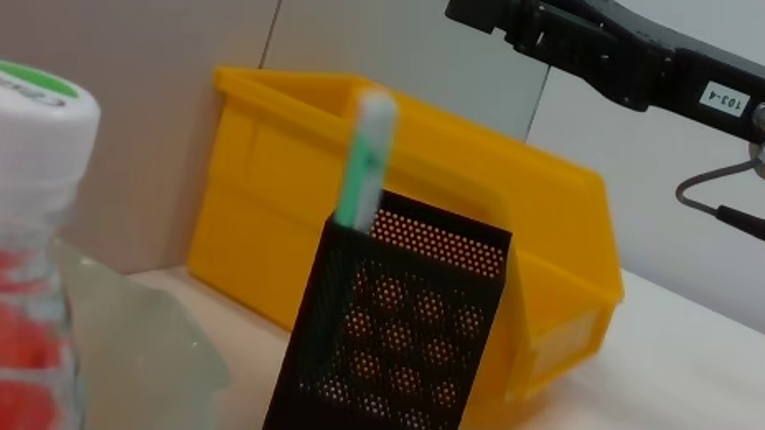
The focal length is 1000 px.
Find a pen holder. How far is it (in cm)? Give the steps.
Pixel: (401, 300)
Opposite edges: (296, 325), (472, 379)
Apparent size = √((472 − 296)² + (379 − 325)²) = 184 px
Physical size ≈ 6.9 cm
Distance from the camera = focal length × physical size / apparent size = 1000 × 6.9 / 184 = 37.5 cm
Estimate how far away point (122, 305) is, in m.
0.40
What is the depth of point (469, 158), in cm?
61.3
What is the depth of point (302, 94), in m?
0.60
